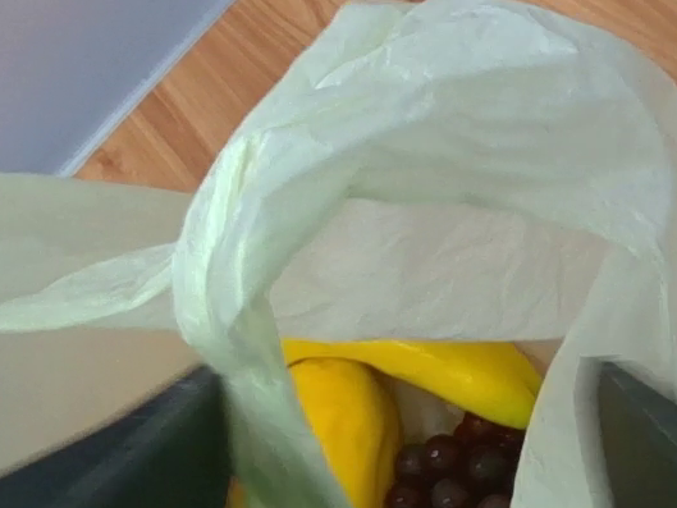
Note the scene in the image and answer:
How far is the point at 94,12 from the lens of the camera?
57.9cm

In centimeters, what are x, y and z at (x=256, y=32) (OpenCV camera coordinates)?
(-5.3, -14.8, 56.5)

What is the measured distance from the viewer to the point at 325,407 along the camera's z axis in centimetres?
39.1

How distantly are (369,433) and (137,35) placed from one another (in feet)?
1.147

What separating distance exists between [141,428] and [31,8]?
512 millimetres

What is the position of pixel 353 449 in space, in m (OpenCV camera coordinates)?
(0.008, 0.091, 0.381)

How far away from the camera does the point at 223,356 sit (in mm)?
125

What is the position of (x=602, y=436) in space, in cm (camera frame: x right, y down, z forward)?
(4.5, 3.1, 13.6)

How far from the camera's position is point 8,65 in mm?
574

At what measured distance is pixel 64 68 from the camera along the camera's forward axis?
1.954ft

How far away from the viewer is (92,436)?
10.7cm

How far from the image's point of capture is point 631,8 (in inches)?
17.79

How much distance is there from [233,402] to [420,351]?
253 millimetres

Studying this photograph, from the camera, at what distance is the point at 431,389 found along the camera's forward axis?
15.08 inches

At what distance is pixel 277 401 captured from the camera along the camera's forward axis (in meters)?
0.124
